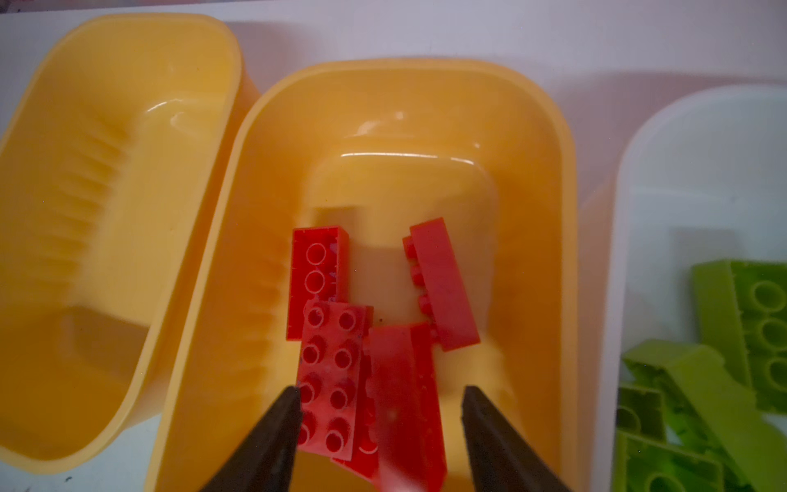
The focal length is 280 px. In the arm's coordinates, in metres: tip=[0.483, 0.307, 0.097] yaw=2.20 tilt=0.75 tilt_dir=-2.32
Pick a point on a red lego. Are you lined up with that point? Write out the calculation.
Red lego: pixel (444, 303)
Spot straight below the gripper: (386, 385)
Gap right in the picture ~ 0.028 m
Gap up in the picture ~ 0.033 m
Picture right, in the arm's axes = (cos(yaw), sin(yaw)) = (cos(2.20), sin(2.20)) = (-0.589, 0.808)
Picture up, in the arm's axes = (-sin(yaw), cos(yaw)) = (-0.808, -0.589)
Move = gap right * picture right + gap up * picture up = 0.028 * (-0.589, 0.808) + 0.033 * (-0.808, -0.589) = (-0.043, 0.003) m
New position = tip + move = (0.483, 0.307) + (-0.043, 0.003) = (0.440, 0.310) m
Length of the move = sqrt((-0.043)**2 + 0.003**2) = 0.043 m
Lined up (within 0.02 m)? 0.043 >= 0.02, so no
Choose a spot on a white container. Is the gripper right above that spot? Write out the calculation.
White container: pixel (698, 192)
Spot straight below the gripper: (386, 385)
Gap right in the picture ~ 0.172 m
Gap up in the picture ~ 0.089 m
Picture right, in the arm's axes = (cos(yaw), sin(yaw)) = (cos(2.20), sin(2.20)) = (-0.589, 0.808)
Picture up, in the arm's axes = (-sin(yaw), cos(yaw)) = (-0.808, -0.589)
Move = gap right * picture right + gap up * picture up = 0.172 * (-0.589, 0.808) + 0.089 * (-0.808, -0.589) = (-0.173, 0.087) m
New position = tip + move = (0.483, 0.307) + (-0.173, 0.087) = (0.310, 0.394) m
Length of the move = sqrt((-0.173)**2 + 0.087**2) = 0.194 m
Lined up (within 0.02 m)? 0.194 >= 0.02, so no
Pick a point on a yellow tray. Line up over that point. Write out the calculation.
Yellow tray: pixel (140, 96)
Spot straight below the gripper: (386, 385)
Gap right in the picture ~ -0.213 m
Gap up in the picture ~ 0.201 m
Picture right, in the arm's axes = (cos(yaw), sin(yaw)) = (cos(2.20), sin(2.20)) = (-0.589, 0.808)
Picture up, in the arm's axes = (-sin(yaw), cos(yaw)) = (-0.808, -0.589)
Move = gap right * picture right + gap up * picture up = -0.213 * (-0.589, 0.808) + 0.201 * (-0.808, -0.589) = (-0.037, -0.290) m
New position = tip + move = (0.483, 0.307) + (-0.037, -0.290) = (0.446, 0.017) m
Length of the move = sqrt((-0.037)**2 + (-0.290)**2) = 0.292 m
Lined up before moving (within 0.02 m)? 0.292 >= 0.02, so no
